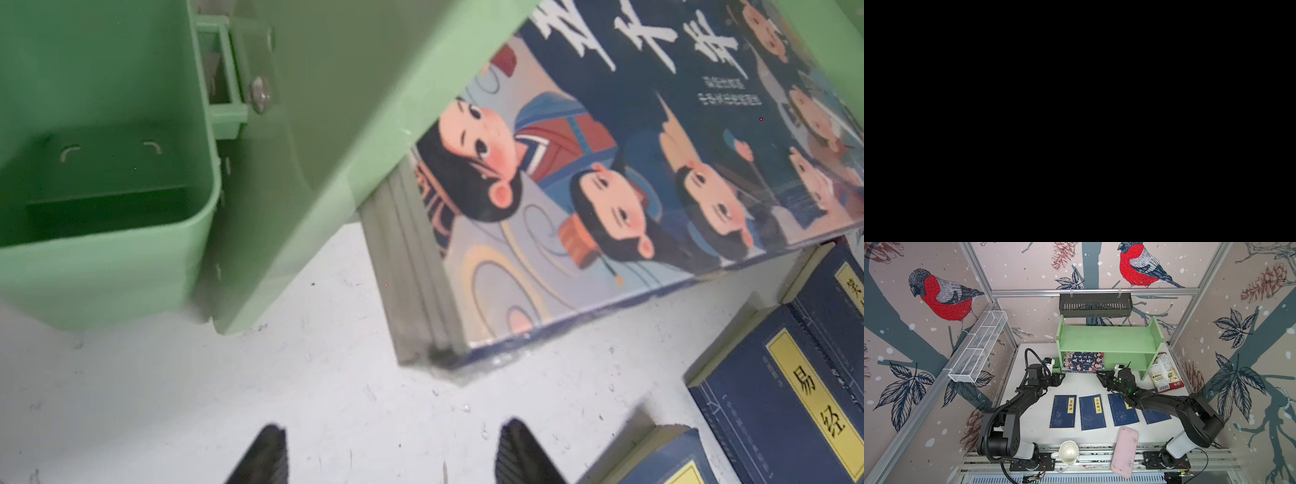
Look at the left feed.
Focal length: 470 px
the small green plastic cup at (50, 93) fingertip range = 17.4 centimetres.
